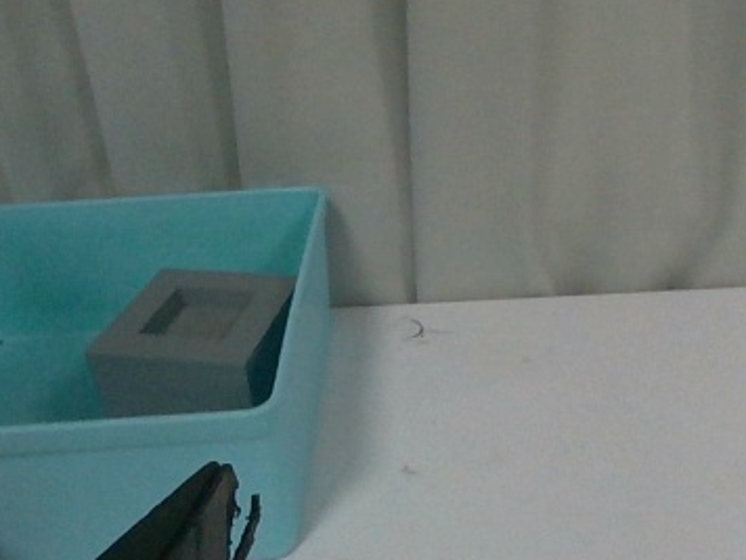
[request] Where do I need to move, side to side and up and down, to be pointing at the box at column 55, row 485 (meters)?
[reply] left by 0.199; down by 0.199
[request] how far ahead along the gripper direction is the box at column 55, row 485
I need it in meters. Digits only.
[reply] 0.204
